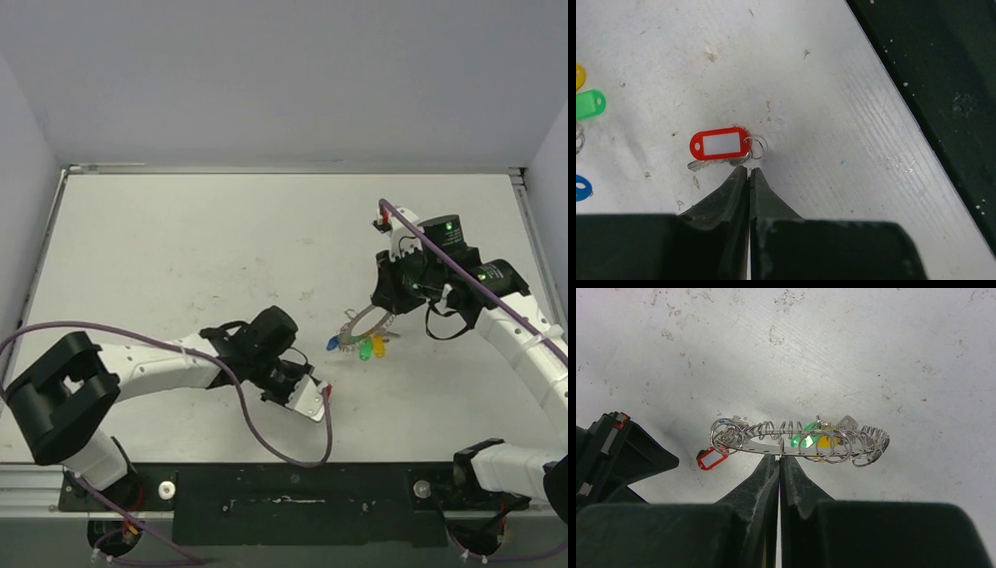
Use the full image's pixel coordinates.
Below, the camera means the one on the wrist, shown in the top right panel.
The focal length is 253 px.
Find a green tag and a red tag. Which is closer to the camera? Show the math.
Green tag: at (584, 103), depth ~ 21.2 cm
Red tag: at (719, 144), depth ~ 18.9 cm
Comparison: 18.9 < 21.2
Closer to the camera: red tag
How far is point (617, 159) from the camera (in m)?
0.214
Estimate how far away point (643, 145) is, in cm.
20.7
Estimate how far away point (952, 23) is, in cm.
15.0
